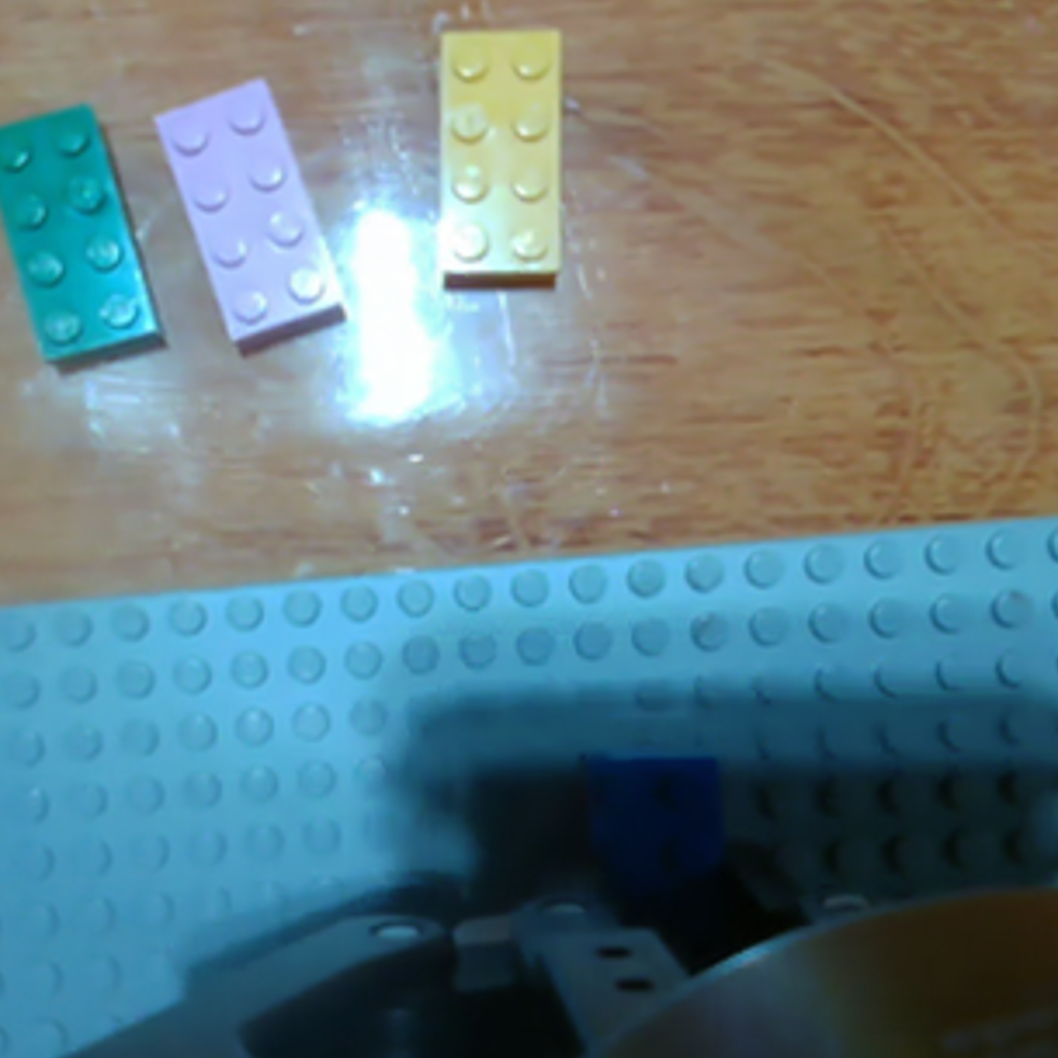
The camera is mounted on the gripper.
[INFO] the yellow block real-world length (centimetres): 3
